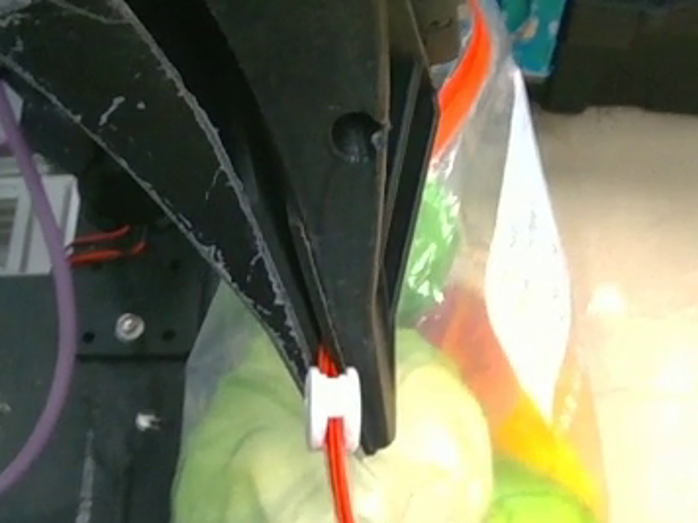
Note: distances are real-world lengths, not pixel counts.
**Question:** What's the spatial distance between pixel x=481, y=143 and pixel x=167, y=116? Reply in plain English.
**Answer:** It comes to 15.2 cm.

**Question:** At what distance from the camera does pixel x=122, y=382 appear? Reply in plain English.
**Answer:** That's 41.1 cm.

**Question:** From where this photo was taken, how far away is pixel x=481, y=143? Reply in plain English.
**Answer:** Somewhere near 26.2 cm.

**Question:** At what distance from the camera does pixel x=83, y=161 appear? Reply in plain English.
**Answer:** Around 38.2 cm.

**Question:** i need the depth for pixel x=167, y=116
Reply in plain English.
**Answer:** 12.5 cm, roughly.

**Question:** Along the viewing direction, how far away is pixel x=438, y=371? Reply in plain English.
**Answer:** Maybe 22.8 cm.

